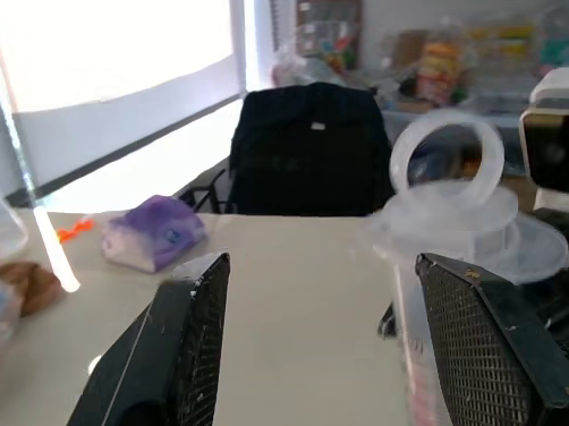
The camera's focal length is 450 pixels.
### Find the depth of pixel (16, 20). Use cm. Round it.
97 cm

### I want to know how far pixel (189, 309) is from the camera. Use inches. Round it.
3 in

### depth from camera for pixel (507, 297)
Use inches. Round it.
3 in

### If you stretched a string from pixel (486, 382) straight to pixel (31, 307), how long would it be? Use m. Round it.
0.56 m

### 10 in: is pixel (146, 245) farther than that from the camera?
yes

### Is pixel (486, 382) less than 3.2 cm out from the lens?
no

